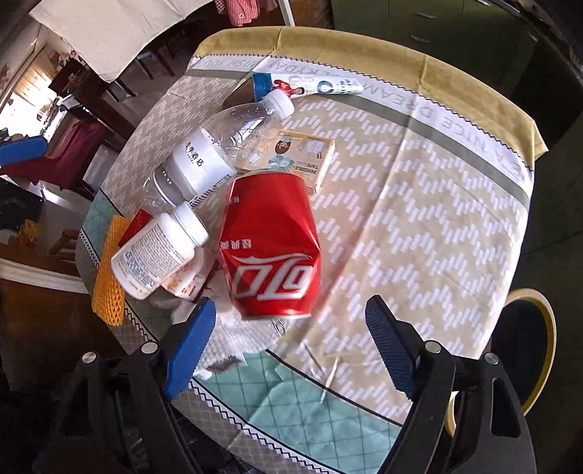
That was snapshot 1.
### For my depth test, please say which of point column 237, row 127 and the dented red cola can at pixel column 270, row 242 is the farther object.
point column 237, row 127

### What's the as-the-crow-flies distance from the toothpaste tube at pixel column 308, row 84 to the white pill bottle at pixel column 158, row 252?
21.8 cm

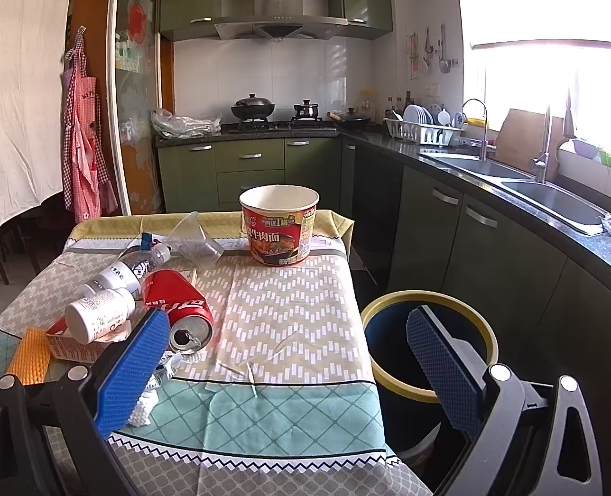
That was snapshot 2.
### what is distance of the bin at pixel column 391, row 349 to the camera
47.9 cm

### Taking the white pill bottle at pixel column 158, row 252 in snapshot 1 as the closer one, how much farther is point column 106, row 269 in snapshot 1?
7.1 cm

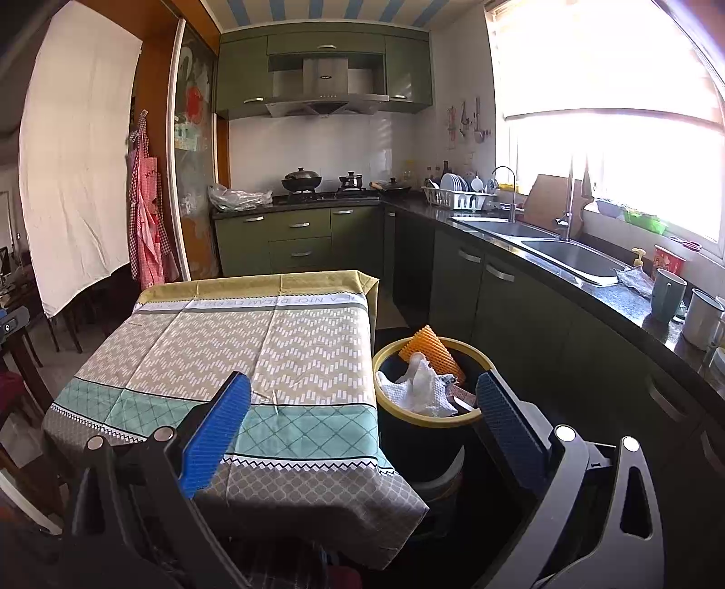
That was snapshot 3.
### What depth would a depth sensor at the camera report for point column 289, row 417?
31.7 cm

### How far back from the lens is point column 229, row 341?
46.7 cm

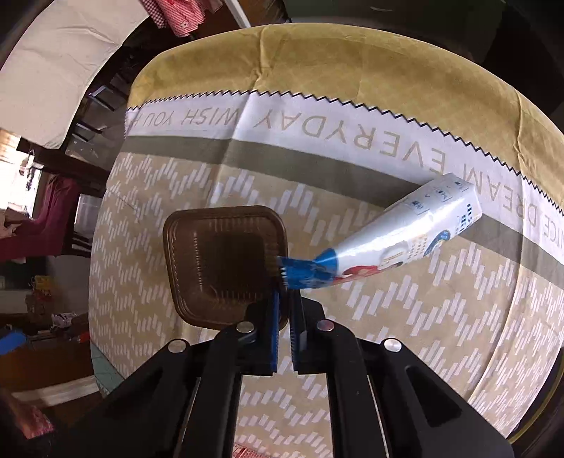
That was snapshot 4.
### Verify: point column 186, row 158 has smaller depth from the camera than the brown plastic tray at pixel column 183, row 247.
no

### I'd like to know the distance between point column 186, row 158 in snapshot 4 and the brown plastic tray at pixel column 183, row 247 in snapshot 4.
8.8 cm

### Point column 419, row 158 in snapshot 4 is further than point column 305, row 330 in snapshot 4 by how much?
3.8 cm

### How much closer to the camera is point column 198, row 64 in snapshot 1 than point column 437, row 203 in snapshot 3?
129.7 cm

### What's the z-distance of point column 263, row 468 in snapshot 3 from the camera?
24.6 cm

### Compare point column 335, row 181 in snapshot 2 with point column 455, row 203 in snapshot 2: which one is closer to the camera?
point column 455, row 203 in snapshot 2

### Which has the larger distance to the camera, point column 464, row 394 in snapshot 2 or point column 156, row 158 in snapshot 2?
point column 156, row 158 in snapshot 2

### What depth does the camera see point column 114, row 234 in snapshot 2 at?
58.0 cm

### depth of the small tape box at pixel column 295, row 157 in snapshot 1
21.7 cm

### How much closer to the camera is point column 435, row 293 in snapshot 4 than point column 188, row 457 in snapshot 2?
8.9 cm

